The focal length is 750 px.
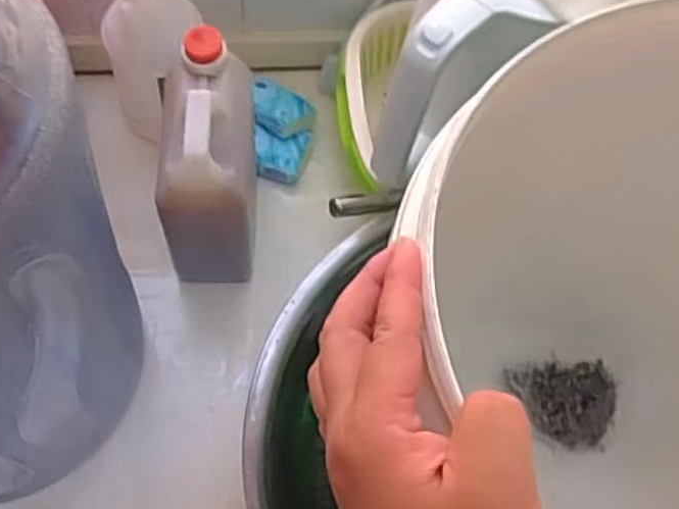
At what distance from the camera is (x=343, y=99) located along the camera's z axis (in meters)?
0.690

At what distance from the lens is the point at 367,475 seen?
0.242 m

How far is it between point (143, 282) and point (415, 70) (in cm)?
34.1

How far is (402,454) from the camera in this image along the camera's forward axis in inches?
9.52

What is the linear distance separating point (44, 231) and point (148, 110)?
0.362m

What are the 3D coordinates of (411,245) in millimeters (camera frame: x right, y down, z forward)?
(28, -3, 293)

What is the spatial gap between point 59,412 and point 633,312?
1.450 feet

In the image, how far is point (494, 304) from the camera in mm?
650

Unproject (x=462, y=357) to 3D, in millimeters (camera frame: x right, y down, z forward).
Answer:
(106, 91, 662)

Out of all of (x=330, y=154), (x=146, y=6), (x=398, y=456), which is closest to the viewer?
(x=398, y=456)

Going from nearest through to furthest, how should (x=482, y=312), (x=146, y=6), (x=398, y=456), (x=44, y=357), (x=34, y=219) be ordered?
(x=398, y=456), (x=34, y=219), (x=44, y=357), (x=146, y=6), (x=482, y=312)

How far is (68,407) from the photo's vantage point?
49.3 cm

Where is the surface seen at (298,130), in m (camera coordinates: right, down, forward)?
(-0.041, -0.122, 0.736)

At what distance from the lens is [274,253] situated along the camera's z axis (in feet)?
2.346

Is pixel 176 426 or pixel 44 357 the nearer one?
pixel 44 357

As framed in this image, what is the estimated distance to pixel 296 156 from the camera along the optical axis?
738mm

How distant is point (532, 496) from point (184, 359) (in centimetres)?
45.8

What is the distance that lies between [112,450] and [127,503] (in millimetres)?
45

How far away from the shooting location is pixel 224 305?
0.684 metres

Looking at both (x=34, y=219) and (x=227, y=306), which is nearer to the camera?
(x=34, y=219)

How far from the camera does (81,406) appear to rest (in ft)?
1.665

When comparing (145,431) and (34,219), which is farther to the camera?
(145,431)

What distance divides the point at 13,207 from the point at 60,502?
351 mm
